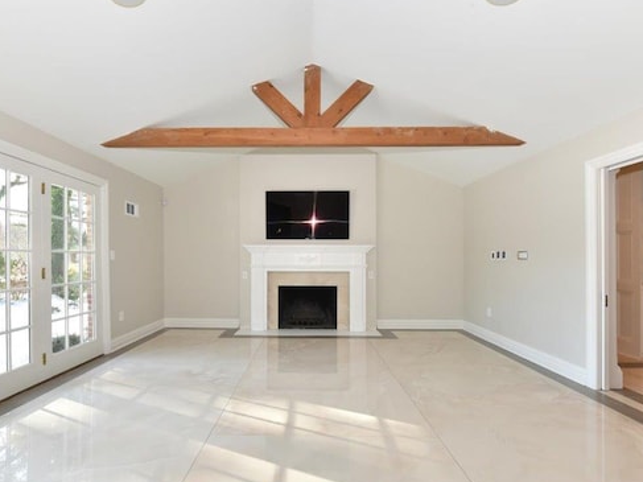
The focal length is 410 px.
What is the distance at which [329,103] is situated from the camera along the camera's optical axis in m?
5.23

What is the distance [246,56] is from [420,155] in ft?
11.1

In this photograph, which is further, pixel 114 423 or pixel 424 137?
pixel 424 137

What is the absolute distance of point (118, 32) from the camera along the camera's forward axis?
3.02 meters

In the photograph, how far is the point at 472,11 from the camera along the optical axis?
2.98 metres

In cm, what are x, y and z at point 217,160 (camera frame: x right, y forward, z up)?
(-172, 673, 131)

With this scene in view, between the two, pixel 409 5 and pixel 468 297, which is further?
pixel 468 297

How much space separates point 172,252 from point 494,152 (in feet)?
16.7

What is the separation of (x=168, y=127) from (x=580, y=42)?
13.2 feet

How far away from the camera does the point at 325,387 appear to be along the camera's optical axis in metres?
3.72

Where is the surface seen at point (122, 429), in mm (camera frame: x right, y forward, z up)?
(-1374, 2740, -1301)

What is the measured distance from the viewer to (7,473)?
2.15 m

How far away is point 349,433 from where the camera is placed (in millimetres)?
2742

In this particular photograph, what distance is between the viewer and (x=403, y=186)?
6970 mm

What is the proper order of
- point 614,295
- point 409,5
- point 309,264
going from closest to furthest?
1. point 409,5
2. point 614,295
3. point 309,264

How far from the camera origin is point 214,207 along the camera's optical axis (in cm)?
689

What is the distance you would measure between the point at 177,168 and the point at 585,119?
17.1 ft

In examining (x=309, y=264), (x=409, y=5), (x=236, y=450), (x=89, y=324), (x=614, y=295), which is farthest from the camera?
(x=309, y=264)

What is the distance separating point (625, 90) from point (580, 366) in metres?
2.46

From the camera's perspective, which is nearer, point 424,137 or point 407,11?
point 407,11

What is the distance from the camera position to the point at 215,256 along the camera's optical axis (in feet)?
22.5

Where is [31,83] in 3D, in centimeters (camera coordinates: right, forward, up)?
(-228, 318, 123)

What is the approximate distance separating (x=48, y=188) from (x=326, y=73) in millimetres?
3071
